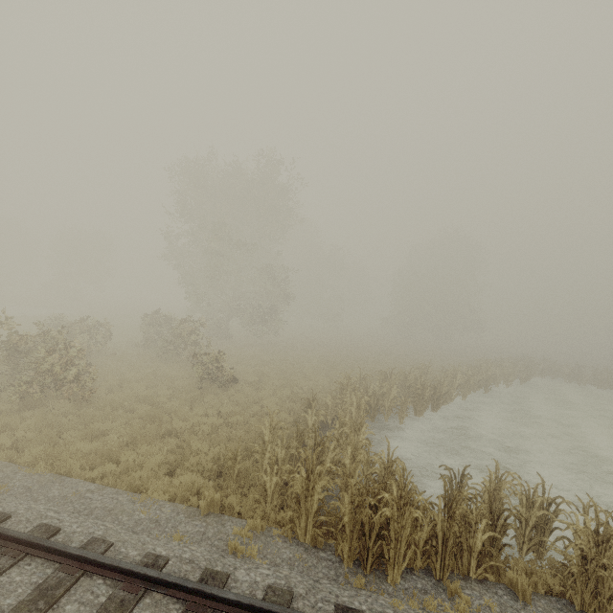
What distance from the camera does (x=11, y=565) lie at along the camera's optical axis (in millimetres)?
4555

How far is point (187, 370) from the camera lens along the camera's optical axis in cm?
1617

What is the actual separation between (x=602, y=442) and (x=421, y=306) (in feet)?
104

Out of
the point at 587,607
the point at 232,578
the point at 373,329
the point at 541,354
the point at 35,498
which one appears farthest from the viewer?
the point at 373,329

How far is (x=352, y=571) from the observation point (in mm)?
5348

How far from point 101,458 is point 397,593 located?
7706 millimetres

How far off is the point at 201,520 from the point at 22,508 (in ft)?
10.8

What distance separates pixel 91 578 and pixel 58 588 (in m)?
0.38

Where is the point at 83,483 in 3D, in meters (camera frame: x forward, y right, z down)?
(6.88, -5.00, 3.97)

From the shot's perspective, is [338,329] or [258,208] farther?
[338,329]

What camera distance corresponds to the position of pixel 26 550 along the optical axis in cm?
479

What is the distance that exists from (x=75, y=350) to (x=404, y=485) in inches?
474

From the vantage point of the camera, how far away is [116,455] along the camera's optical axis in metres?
8.01

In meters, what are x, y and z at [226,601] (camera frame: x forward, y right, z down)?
(4.26, -1.11, 4.09)

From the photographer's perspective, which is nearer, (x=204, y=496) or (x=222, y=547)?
(x=222, y=547)

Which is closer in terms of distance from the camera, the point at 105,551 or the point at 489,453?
the point at 105,551

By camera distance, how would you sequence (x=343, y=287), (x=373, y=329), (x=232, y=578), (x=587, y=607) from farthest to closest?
1. (x=343, y=287)
2. (x=373, y=329)
3. (x=587, y=607)
4. (x=232, y=578)

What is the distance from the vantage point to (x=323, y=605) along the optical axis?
453 centimetres

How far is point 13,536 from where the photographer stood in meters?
4.84

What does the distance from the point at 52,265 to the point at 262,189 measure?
112 ft

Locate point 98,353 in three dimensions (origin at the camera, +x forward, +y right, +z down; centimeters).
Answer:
(1864, -1267, 288)
